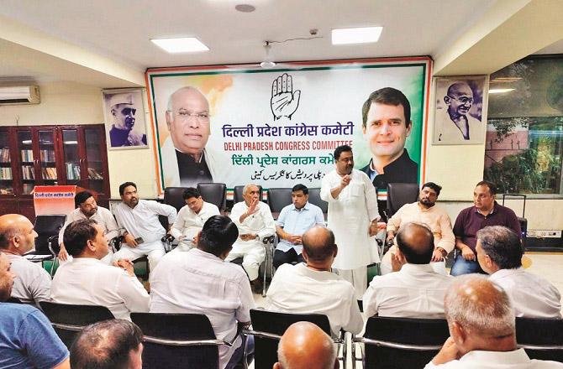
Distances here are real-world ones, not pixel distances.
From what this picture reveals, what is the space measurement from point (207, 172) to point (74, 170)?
7.59 feet

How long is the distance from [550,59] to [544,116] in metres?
0.76

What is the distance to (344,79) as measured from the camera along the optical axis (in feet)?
15.3

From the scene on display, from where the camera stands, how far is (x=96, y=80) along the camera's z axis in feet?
14.8

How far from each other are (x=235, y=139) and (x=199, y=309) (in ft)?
12.1

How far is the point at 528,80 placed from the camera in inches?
178

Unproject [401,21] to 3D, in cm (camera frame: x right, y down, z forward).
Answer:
(116, -158, 318)

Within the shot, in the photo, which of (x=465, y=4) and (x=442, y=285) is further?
(x=465, y=4)

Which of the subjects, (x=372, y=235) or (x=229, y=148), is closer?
(x=372, y=235)

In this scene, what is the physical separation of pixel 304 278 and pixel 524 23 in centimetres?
263

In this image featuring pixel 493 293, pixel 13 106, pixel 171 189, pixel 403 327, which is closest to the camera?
pixel 493 293

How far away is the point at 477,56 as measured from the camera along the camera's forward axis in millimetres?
3518

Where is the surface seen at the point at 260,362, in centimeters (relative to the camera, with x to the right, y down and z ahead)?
(-10, 87, 160)

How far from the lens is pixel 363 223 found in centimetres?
297

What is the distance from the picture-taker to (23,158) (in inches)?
218

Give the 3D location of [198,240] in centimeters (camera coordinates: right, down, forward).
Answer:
(-45, 31, 180)

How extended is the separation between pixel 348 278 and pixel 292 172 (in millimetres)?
2256

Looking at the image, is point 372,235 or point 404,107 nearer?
point 372,235

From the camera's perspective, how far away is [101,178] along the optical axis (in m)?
5.46

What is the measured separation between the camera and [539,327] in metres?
1.35

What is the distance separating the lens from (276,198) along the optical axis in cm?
435

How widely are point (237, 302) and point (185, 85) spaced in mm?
4085

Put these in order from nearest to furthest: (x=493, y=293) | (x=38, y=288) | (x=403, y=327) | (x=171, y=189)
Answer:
1. (x=493, y=293)
2. (x=403, y=327)
3. (x=38, y=288)
4. (x=171, y=189)
